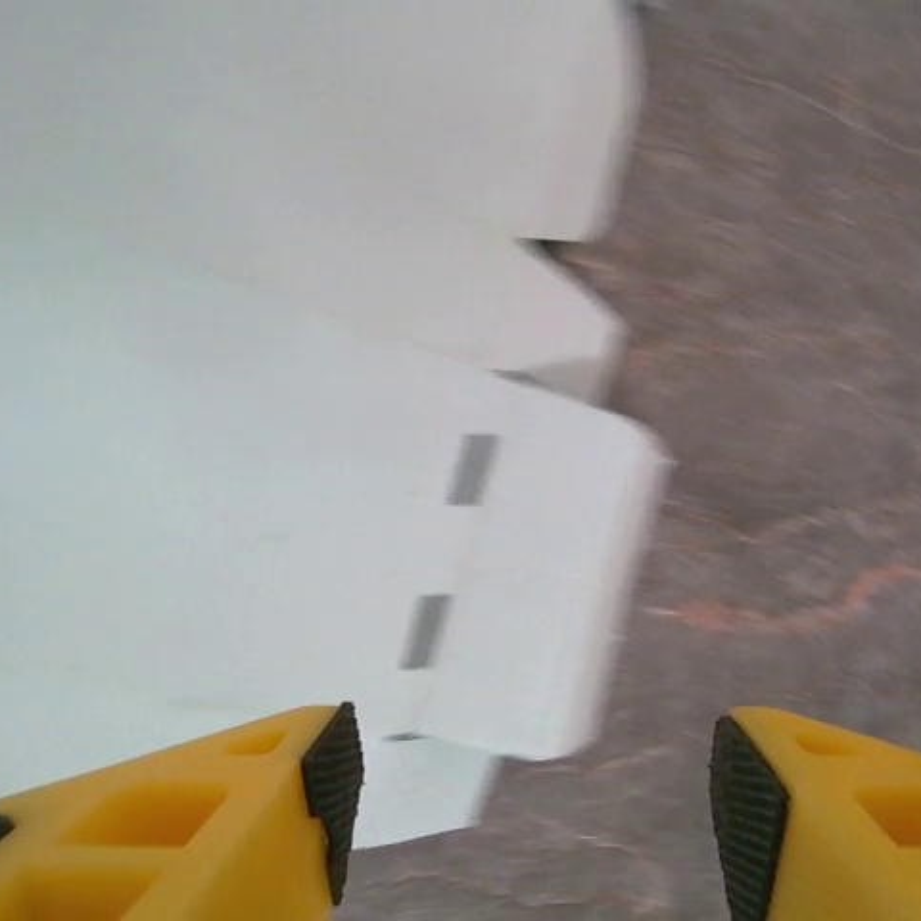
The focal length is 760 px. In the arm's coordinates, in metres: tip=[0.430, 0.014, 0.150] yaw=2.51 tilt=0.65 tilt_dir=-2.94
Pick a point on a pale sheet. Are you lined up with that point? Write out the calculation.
Pale sheet: pixel (212, 386)
Going straight down, the gripper lands at: (347, 606)
Gap right in the image ~ -0.032 m
Gap up in the image ~ 0.055 m
Image right, in the arm's axes = (cos(yaw), sin(yaw)) = (cos(2.51), sin(2.51)) = (-0.807, 0.590)
Image up, in the arm's axes = (-sin(yaw), cos(yaw)) = (-0.590, -0.807)
Move = gap right * image right + gap up * image up = -0.032 * (-0.807, 0.590) + 0.055 * (-0.590, -0.807) = (-0.007, -0.063) m
Target = tip + move = (0.430, 0.014) + (-0.007, -0.063) = (0.423, -0.049) m
Distance to move = sqrt((-0.007)**2 + (-0.063)**2) = 0.063 m
Lined up (within 0.02 m)? 0.063 >= 0.02, so no
